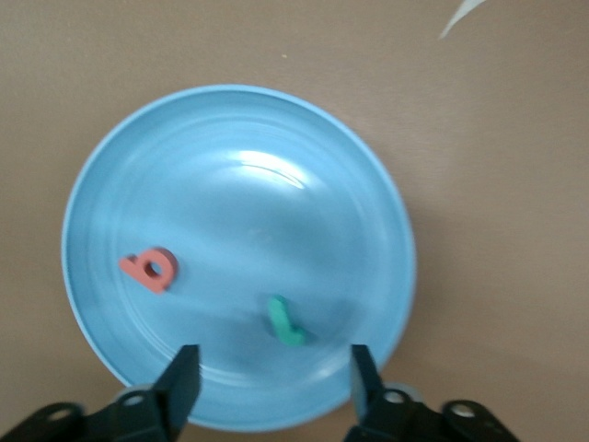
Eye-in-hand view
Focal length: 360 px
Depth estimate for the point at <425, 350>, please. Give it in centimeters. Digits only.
22

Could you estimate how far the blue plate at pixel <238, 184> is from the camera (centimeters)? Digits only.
21

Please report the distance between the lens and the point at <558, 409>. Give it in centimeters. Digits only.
22

